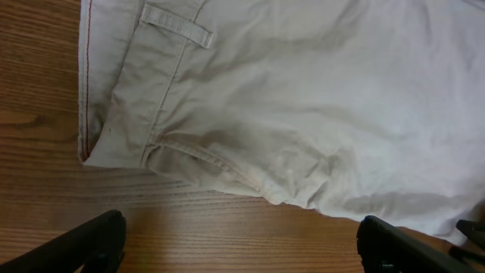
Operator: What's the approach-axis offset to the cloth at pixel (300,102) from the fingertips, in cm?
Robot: 14.8
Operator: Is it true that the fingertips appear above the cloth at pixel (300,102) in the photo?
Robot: no
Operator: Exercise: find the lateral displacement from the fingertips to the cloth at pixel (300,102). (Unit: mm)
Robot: right 53
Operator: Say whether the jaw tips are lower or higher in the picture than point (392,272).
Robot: higher
